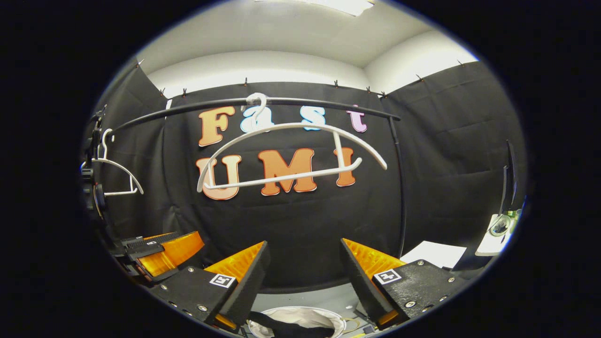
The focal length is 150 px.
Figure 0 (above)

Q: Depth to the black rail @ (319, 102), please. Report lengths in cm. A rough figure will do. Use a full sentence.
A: The black rail @ (319, 102) lies at roughly 32 centimeters from the camera.
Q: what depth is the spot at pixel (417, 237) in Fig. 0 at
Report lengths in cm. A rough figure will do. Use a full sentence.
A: Seen from the camera, the spot at pixel (417, 237) in Fig. 0 lies at a depth of 93 centimeters.
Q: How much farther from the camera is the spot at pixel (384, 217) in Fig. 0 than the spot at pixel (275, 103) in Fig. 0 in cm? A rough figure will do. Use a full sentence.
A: From the camera, the spot at pixel (384, 217) in Fig. 0 is more distant than the spot at pixel (275, 103) in Fig. 0 by 84 centimeters.
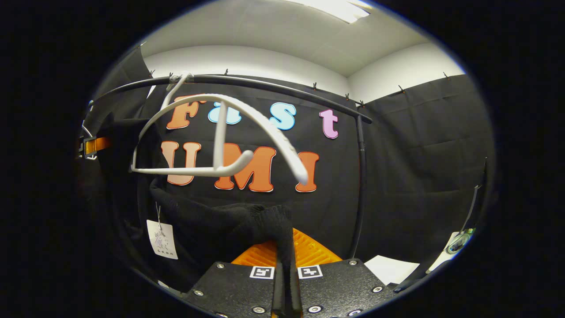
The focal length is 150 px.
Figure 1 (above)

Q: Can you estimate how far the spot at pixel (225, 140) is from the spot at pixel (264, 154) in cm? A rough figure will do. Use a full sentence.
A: The estimated distance from the spot at pixel (225, 140) to the spot at pixel (264, 154) is 26 centimeters.
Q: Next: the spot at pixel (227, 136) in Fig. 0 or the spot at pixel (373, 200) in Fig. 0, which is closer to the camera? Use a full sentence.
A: Of the spot at pixel (227, 136) in Fig. 0 and the spot at pixel (373, 200) in Fig. 0, nearest the camera position is the spot at pixel (227, 136) in Fig. 0.
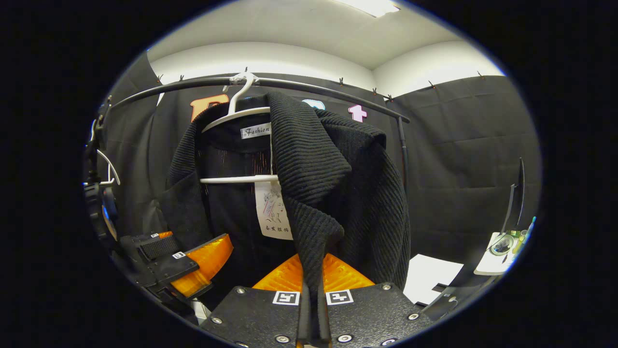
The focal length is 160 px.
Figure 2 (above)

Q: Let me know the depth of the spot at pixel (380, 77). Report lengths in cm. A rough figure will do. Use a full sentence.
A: The spot at pixel (380, 77) appears at a camera distance of 184 centimeters.
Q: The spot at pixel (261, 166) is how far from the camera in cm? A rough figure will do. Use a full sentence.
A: The spot at pixel (261, 166) has a depth from the camera of 19 centimeters.
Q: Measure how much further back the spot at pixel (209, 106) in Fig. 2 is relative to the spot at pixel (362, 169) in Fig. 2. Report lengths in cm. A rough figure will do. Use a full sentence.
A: Seen from the camera, the spot at pixel (209, 106) in Fig. 2 lies further off than the spot at pixel (362, 169) in Fig. 2 by about 64 centimeters.
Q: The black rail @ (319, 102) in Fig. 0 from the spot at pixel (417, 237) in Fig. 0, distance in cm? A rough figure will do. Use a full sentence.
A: The actual distance between the black rail @ (319, 102) in Fig. 0 and the spot at pixel (417, 237) in Fig. 0 is close to 144 centimeters.
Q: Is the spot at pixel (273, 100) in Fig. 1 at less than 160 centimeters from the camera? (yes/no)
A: yes
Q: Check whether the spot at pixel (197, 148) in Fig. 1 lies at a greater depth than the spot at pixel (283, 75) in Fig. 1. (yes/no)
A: no
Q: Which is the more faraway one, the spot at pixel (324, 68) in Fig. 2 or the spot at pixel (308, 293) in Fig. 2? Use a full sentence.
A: Between the spot at pixel (324, 68) in Fig. 2 and the spot at pixel (308, 293) in Fig. 2, the greater distance from the camera belongs to the spot at pixel (324, 68) in Fig. 2.
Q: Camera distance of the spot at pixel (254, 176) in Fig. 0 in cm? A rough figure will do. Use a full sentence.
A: Along the camera's viewing axis, the spot at pixel (254, 176) in Fig. 0 is 91 centimeters out.
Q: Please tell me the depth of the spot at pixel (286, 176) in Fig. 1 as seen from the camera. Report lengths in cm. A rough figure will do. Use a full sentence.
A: The spot at pixel (286, 176) in Fig. 1 has a depth from the camera of 91 centimeters.
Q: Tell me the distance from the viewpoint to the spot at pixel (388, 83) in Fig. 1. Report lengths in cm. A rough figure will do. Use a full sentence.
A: The range from the camera to the spot at pixel (388, 83) in Fig. 1 is 124 centimeters.
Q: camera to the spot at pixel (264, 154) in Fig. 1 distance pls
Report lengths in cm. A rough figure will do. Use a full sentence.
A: The spot at pixel (264, 154) in Fig. 1 lies at roughly 87 centimeters from the camera.
